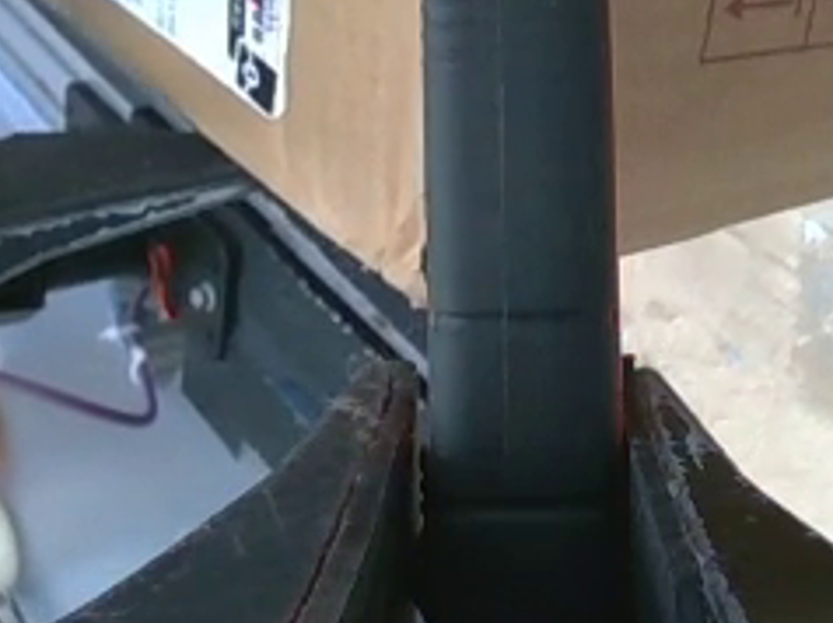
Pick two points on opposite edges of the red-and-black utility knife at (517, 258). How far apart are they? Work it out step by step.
True span ≈ 1.6 cm
Edges: (429, 261), (614, 256)
Span in the image = sqrt((614 - 429)^2 + (261 - 256)^2) = 185 px
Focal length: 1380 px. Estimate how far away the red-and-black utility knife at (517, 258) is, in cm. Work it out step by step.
Depth = focal length * true span / span in the image = 1380 * 1.6 / 185 = 11.9 cm
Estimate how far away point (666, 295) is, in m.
0.431
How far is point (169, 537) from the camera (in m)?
0.805
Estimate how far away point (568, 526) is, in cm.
11.5
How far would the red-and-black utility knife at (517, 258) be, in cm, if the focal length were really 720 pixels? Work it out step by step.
Depth = focal length * true span / span in the image = 720 * 1.6 / 185 = 6.2 cm
